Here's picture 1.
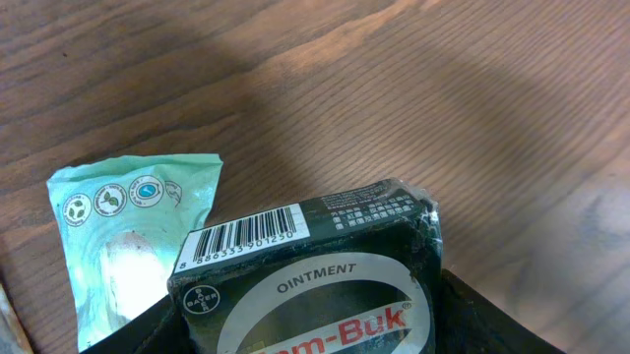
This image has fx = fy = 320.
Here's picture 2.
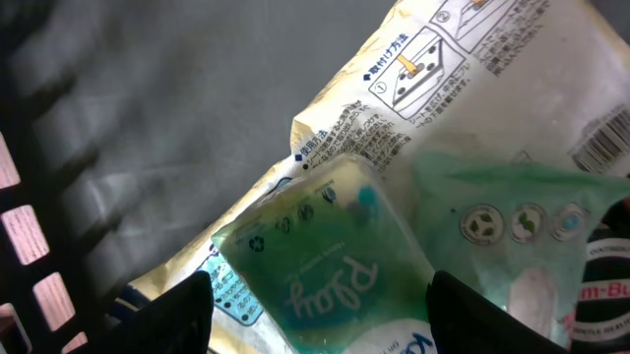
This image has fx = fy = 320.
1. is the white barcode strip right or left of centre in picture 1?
Left.
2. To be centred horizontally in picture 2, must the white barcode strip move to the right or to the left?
Left.
